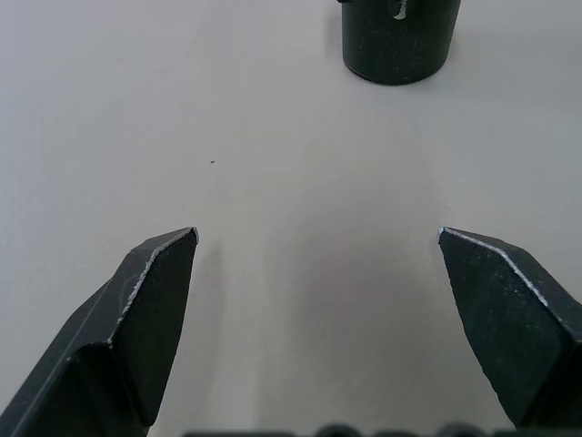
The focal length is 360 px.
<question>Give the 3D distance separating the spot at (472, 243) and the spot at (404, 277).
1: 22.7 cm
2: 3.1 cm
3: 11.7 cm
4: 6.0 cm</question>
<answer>2</answer>
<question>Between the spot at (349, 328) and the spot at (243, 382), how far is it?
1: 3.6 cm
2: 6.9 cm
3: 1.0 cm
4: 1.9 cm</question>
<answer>1</answer>
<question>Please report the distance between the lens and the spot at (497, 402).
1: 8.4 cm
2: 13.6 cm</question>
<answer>1</answer>
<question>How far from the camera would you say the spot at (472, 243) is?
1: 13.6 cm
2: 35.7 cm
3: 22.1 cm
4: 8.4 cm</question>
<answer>4</answer>
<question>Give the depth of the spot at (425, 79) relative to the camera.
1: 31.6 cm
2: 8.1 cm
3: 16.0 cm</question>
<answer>3</answer>
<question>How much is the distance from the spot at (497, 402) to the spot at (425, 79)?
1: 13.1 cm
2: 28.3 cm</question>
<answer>1</answer>
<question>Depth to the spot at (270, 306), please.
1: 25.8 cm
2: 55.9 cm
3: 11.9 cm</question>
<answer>3</answer>
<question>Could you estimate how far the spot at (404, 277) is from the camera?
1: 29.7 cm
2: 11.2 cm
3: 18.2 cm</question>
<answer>2</answer>
